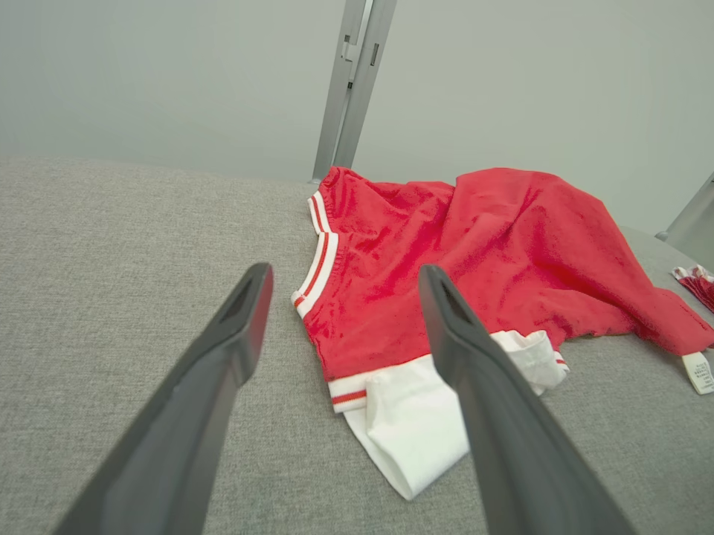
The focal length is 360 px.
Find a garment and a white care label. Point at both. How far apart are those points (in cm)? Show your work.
Garment: at (709, 288), depth ≈ 39.4 cm
White care label: at (696, 365), depth ≈ 28.2 cm
Gap in the image plane ≈ 14.4 cm
Depth gap = 39.4 - 28.2 = 11.2 cm
Distance = √(gap in the image plane² + depth gap²) = √(14.4² + 11.2²) = 18.2 cm
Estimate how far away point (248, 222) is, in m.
0.315
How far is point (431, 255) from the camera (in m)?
0.318
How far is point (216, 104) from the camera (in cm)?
62.6
